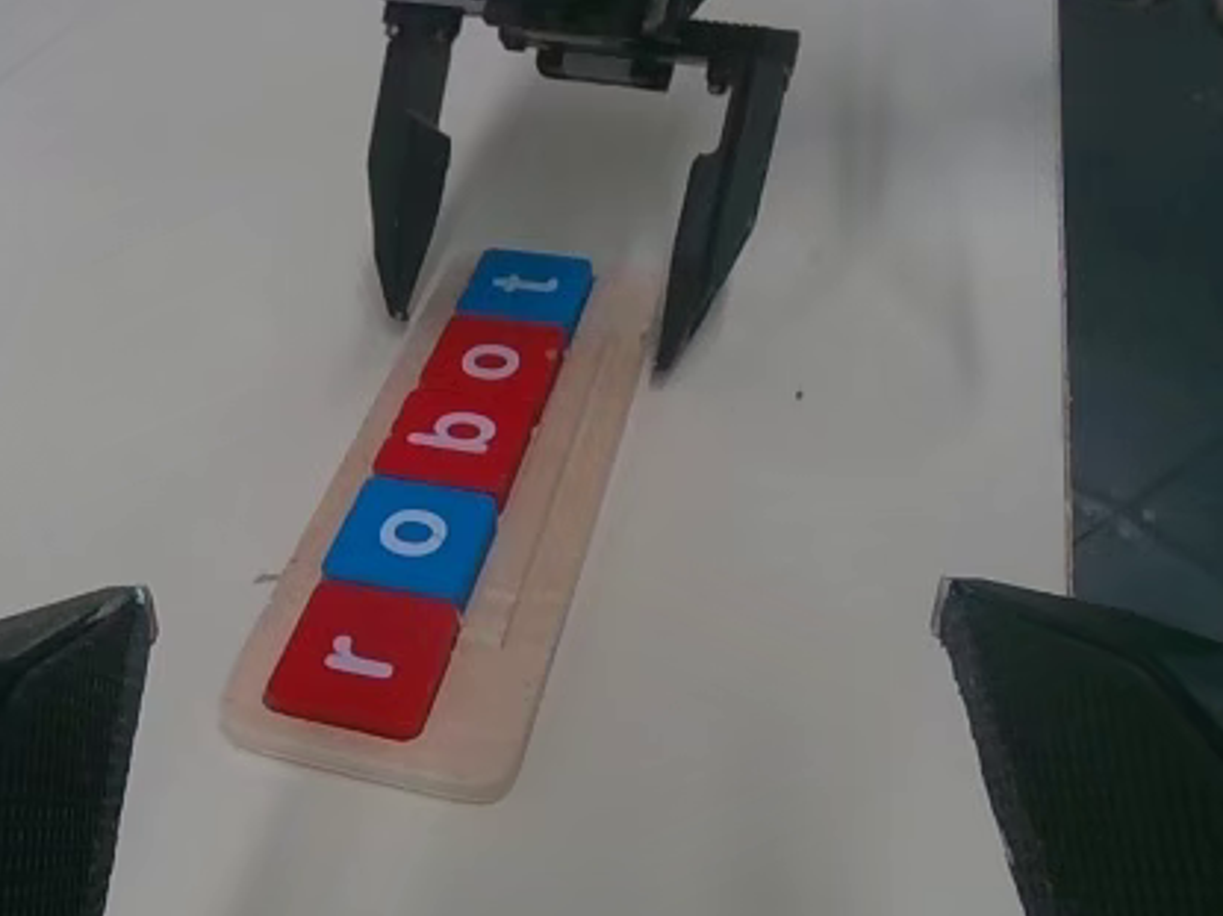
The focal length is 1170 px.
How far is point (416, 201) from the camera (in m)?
0.312
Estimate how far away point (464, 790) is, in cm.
21.5
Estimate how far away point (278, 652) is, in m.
0.241
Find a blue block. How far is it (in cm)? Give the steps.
Location: (414, 537)
Edge pixels: (342, 522), (483, 552)
Apparent size = sqrt((483 - 342)^2 + (552 - 522)^2) = 144 px
Real size: about 3.2 cm
Depth = focal length * real size / apparent size = 1170 * 3.2 / 144 = 26.0 cm
